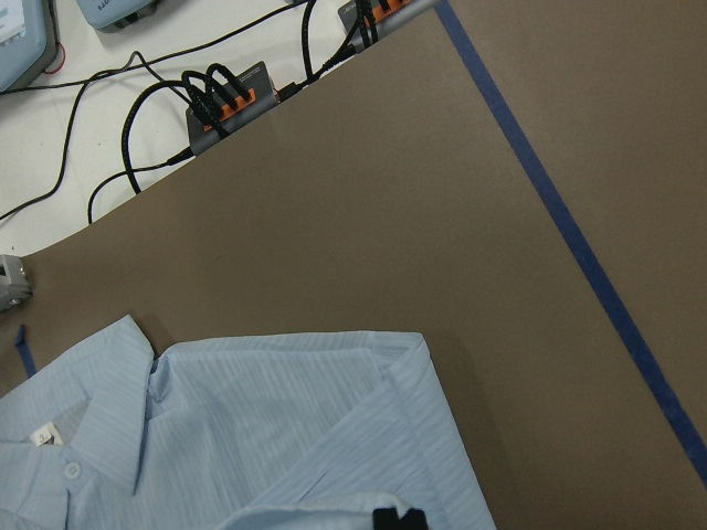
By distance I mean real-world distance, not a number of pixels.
**Question:** Checking: how far is the spot at (447,357) from the spot at (165,120)?
**Answer:** 39.4cm

**Question:** Guess how far the spot at (447,357) is from the lens.
**Answer:** 30.7cm

**Question:** Estimate how far the spot at (665,431) lies from the spot at (688,169) in the physical scene.
**Answer:** 14.3cm

**Question:** Depth to the spot at (688,169), please.
**Answer:** 28.2cm

**Question:** The spot at (589,339) and the spot at (32,485): distance?
**Answer:** 40.7cm

**Question:** Between the spot at (165,120) and the spot at (665,431), which is at greater depth?
**Answer:** The spot at (165,120)

**Question:** is the spot at (66,357) behind the spot at (589,339) depth-wise
**Answer:** Yes

**Question:** does the camera sit more than 20cm from the spot at (32,485)
**Answer:** Yes

